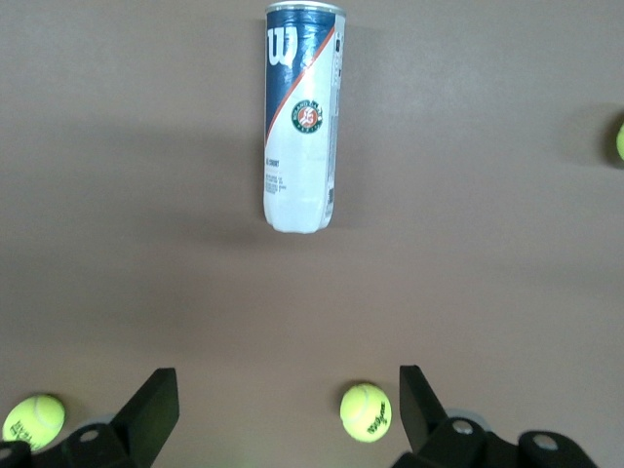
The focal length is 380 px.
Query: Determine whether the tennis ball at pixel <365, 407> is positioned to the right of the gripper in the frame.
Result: yes
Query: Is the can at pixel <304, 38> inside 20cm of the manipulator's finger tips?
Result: no
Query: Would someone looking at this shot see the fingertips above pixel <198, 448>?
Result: Yes.
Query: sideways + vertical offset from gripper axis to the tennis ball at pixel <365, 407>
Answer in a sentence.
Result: To center the tennis ball at pixel <365, 407> on the tool axis, the gripper moves 7.9cm right and 19.5cm down.
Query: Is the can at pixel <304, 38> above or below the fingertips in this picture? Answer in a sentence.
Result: The can at pixel <304, 38> appears above the fingertips in the picture.
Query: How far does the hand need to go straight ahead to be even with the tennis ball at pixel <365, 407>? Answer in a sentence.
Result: The axial distance from the jaws to the tennis ball at pixel <365, 407> is 29.4cm.
